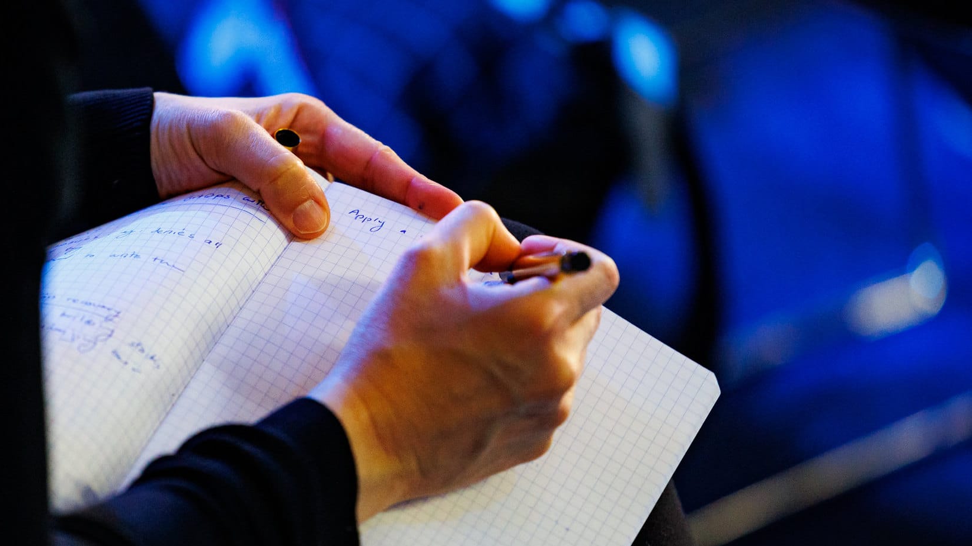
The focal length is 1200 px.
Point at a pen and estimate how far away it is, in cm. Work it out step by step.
Position in the image: (547, 266)
Opposite edges: (499, 276), (590, 257)
Size in pixels = √((590 − 499)² + (276 − 257)²) = 93 px
Physical size ≈ 3.4 cm
Depth = focal length × physical size / size in pixels = 1200 × 3.4 / 93 = 43.9 cm
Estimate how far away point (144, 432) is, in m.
0.44
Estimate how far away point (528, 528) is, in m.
0.46
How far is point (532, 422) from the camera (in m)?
0.45
